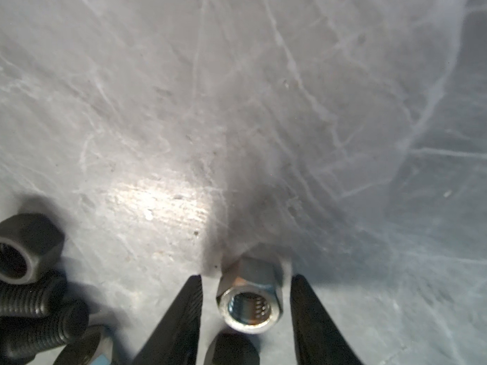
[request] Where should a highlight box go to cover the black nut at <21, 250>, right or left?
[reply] left
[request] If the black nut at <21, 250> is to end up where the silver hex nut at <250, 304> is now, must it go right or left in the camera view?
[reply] right
